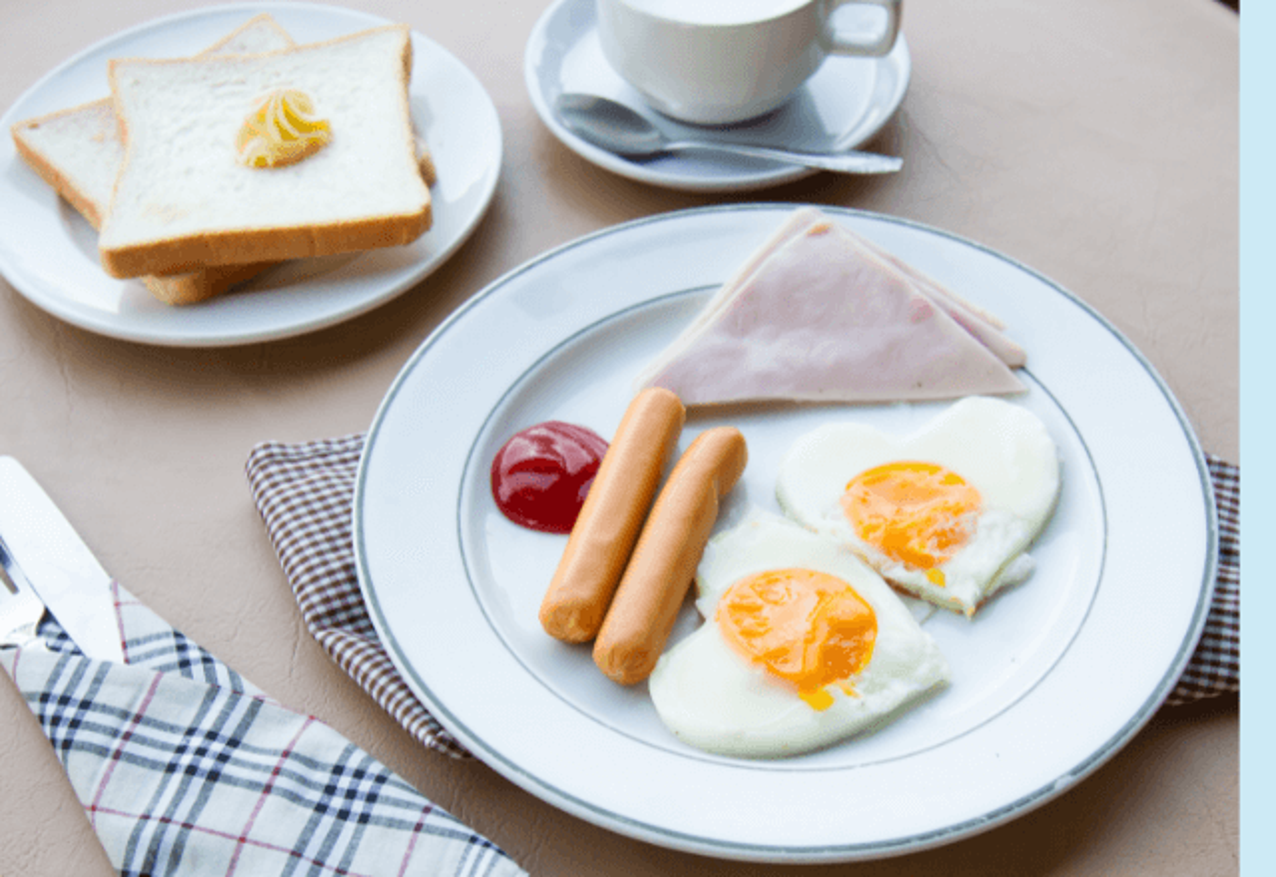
Of the two, the plaid cloth napkin at (351, 642) and the folded ham slice at (834, 331), the farther is the folded ham slice.
The object referred to as the metal spoon is roughly 13.3 cm long.
